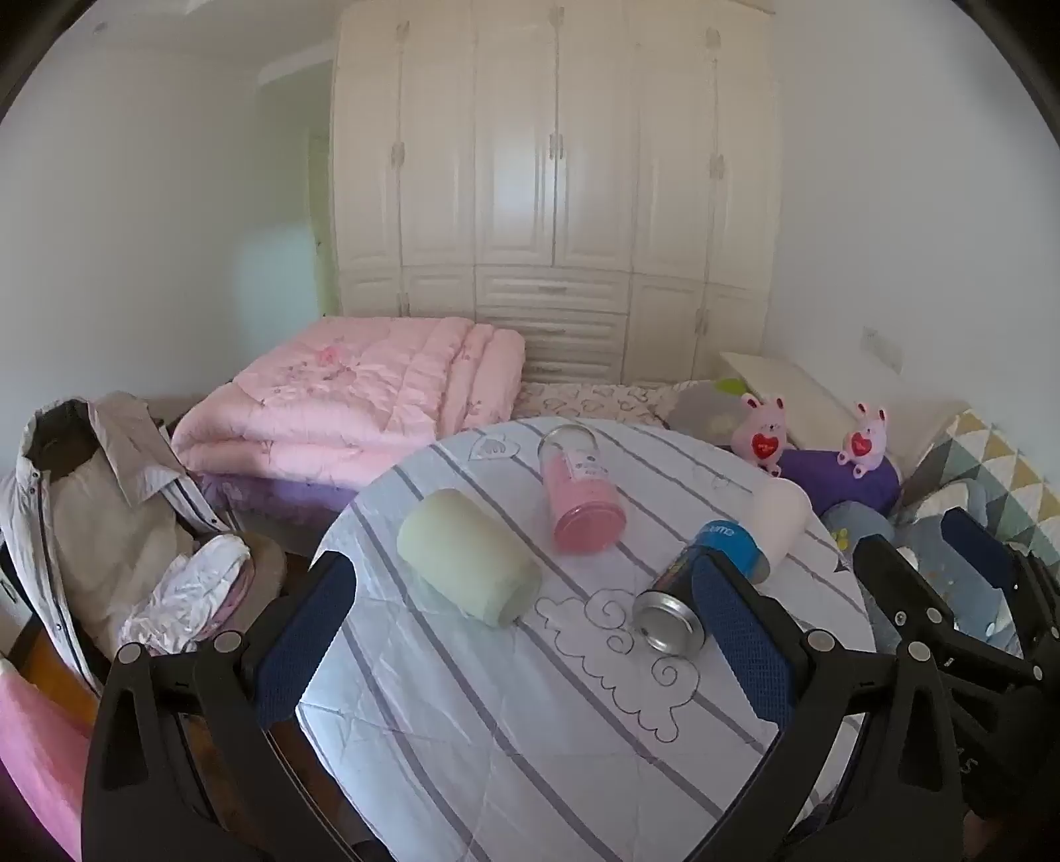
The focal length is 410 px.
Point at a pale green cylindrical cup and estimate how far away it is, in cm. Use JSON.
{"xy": [466, 558], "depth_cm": 28.2}
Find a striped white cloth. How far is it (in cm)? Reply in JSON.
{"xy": [503, 729], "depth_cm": 21.6}
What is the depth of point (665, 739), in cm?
20.4
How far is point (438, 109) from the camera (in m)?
1.482
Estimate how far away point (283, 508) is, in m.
0.999
